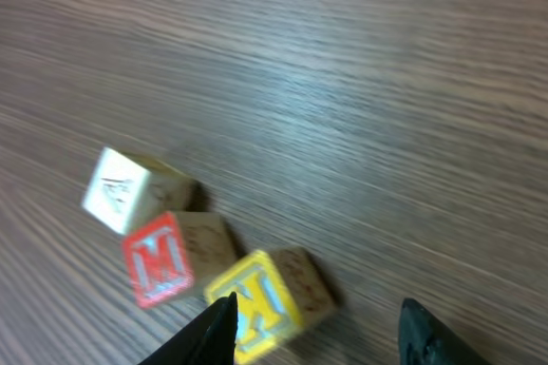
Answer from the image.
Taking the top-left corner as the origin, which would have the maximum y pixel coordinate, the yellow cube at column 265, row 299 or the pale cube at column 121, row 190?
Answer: the yellow cube
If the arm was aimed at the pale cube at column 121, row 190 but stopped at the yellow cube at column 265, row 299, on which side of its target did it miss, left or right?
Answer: right
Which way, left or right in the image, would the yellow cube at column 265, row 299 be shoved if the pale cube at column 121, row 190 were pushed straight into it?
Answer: right
